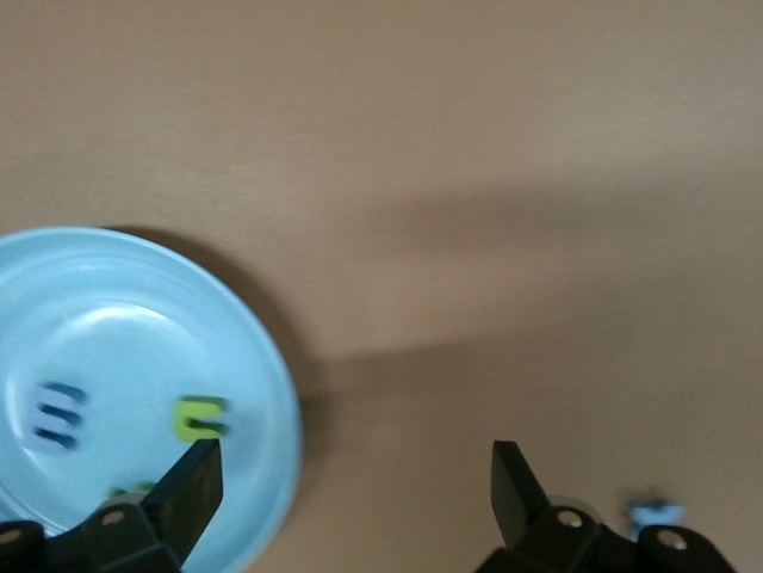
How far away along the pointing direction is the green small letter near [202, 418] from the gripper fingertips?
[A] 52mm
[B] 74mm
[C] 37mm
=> [B] 74mm
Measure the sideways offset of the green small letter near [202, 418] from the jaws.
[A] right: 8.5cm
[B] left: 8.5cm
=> [B] left: 8.5cm
